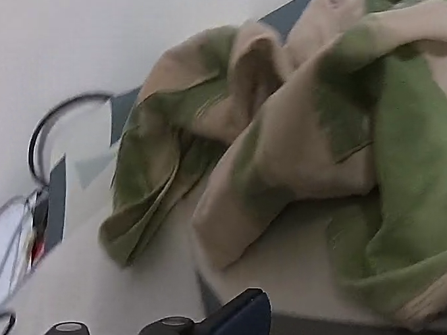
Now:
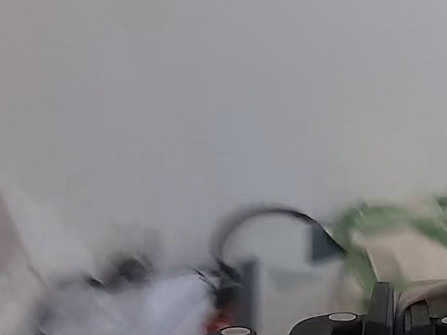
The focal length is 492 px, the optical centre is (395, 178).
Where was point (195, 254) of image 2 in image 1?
[18, 182]
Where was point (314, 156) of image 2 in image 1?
[91, 26]
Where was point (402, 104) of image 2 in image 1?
out of view
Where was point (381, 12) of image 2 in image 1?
out of view
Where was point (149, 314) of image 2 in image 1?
out of view
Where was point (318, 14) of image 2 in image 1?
out of view
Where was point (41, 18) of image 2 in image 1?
out of view
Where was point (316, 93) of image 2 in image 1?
out of view
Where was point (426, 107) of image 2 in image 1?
out of view
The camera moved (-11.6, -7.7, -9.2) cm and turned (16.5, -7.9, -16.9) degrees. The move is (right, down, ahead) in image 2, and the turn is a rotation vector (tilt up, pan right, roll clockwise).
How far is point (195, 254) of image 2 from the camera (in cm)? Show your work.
Match in image 1: (18, 182)
Lens distortion: too large to triangulate
Estimated depth ~ 61.3 cm
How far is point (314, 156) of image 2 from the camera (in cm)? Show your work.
Match in image 1: (91, 26)
Lens distortion: too large to triangulate
Estimated depth ~ 59.6 cm
